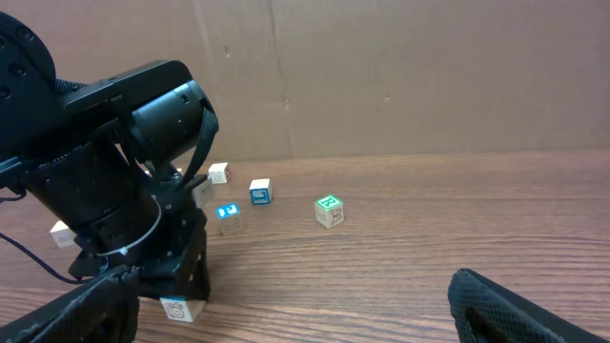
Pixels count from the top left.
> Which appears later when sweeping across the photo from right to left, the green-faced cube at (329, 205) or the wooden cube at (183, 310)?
the wooden cube
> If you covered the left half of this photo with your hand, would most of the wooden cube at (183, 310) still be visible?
no
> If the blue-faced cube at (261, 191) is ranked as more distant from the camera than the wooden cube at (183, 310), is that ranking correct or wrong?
correct
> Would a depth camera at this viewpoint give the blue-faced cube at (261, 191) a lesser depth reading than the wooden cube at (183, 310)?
no
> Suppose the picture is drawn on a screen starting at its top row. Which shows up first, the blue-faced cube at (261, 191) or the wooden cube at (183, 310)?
the blue-faced cube
